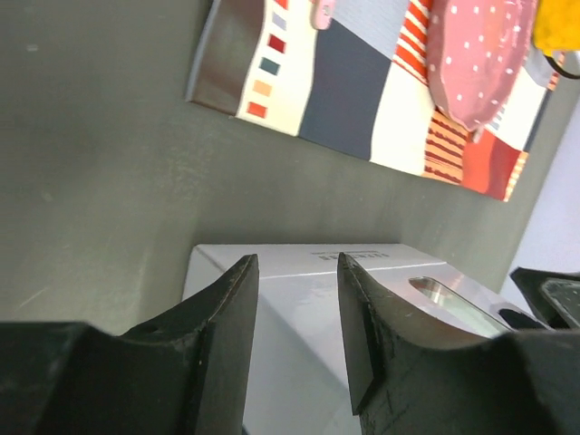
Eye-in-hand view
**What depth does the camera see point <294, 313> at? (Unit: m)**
Estimated at 0.188 meters.

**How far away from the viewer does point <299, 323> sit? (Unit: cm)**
Point <299, 323> sits about 18.0 centimeters away.

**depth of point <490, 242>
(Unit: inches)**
About 24.7 inches from the camera.

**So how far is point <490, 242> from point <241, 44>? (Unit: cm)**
58.7 centimeters

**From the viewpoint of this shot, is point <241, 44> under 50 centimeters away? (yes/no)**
Yes.

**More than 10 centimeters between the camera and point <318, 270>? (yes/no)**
Yes.

